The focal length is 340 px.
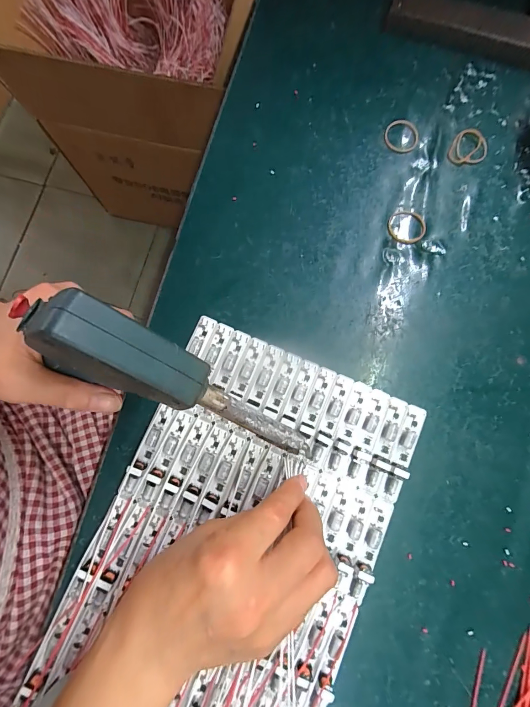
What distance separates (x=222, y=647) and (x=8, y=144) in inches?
57.67

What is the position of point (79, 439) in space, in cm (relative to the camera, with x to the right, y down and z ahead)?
(-18.2, 8.4, 33.4)

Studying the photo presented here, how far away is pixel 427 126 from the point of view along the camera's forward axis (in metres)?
0.310

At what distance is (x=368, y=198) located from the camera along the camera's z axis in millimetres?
299

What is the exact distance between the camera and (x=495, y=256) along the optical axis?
28.7 centimetres

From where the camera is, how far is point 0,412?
33.5cm

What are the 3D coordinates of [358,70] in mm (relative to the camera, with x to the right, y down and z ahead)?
(92, -278, 335)

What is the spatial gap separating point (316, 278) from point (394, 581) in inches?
9.38

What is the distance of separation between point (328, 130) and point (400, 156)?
0.227 ft

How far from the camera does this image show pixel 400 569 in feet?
0.813

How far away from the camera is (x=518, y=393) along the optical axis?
0.267m

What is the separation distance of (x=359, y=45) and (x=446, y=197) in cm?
19.1

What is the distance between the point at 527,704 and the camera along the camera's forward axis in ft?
0.744

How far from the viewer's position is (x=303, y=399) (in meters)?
0.265

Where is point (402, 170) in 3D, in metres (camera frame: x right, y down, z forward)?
(0.122, -0.162, 0.302)

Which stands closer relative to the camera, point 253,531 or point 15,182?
point 253,531

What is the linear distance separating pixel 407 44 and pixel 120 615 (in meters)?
0.513

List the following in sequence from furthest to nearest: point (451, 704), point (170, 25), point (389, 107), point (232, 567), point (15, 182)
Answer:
point (15, 182) → point (170, 25) → point (389, 107) → point (451, 704) → point (232, 567)

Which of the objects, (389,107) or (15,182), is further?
(15,182)

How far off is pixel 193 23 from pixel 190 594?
0.948m

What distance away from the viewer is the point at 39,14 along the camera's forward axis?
2.340ft

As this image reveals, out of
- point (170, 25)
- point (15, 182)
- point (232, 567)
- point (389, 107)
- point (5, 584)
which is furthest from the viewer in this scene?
point (15, 182)

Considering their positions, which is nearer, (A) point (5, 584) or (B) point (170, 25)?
(A) point (5, 584)
